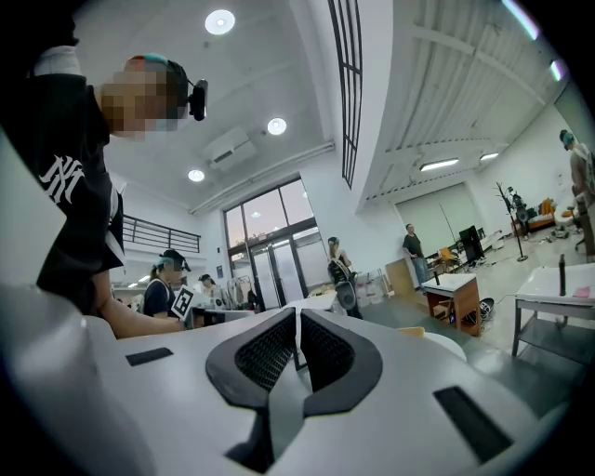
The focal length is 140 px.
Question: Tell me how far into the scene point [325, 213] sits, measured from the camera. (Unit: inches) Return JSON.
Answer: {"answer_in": 162.7}

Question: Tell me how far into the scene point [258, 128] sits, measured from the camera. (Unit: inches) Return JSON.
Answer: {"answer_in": 146.5}

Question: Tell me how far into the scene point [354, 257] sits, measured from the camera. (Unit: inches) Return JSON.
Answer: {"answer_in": 145.7}

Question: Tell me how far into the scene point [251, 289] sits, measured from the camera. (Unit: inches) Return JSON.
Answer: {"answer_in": 163.8}

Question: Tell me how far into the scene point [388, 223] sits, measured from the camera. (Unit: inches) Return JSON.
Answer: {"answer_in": 143.5}

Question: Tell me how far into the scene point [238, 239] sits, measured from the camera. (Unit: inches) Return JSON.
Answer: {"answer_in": 197.6}

